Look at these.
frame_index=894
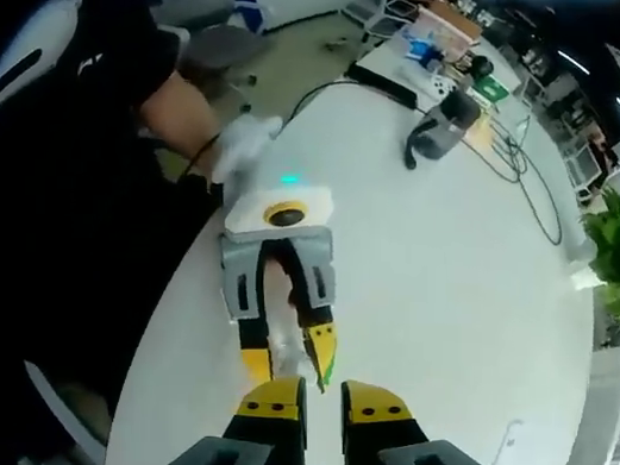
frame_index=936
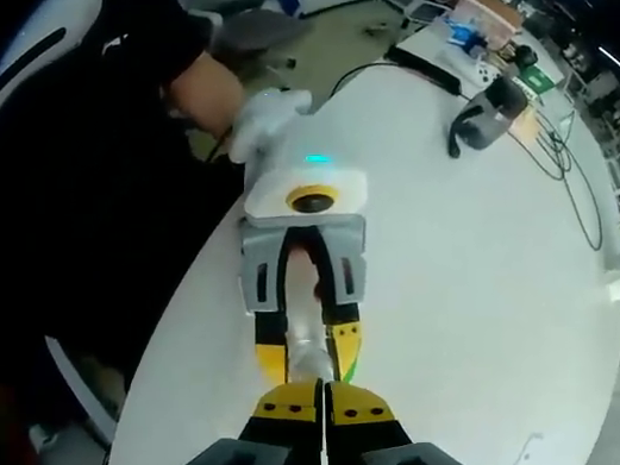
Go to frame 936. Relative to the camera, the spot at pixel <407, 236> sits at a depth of 273 mm.
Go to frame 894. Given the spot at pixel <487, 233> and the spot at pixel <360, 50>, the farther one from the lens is the spot at pixel <360, 50>.
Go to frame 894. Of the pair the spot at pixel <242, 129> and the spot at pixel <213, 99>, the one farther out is the spot at pixel <213, 99>.
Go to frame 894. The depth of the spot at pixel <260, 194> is 137 mm.
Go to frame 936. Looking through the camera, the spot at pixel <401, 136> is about 322 mm away.
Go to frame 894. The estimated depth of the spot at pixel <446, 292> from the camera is 309 mm.
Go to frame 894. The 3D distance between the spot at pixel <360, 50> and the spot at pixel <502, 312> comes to 2683 mm.
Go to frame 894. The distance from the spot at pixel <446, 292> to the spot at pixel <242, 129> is 318 mm.
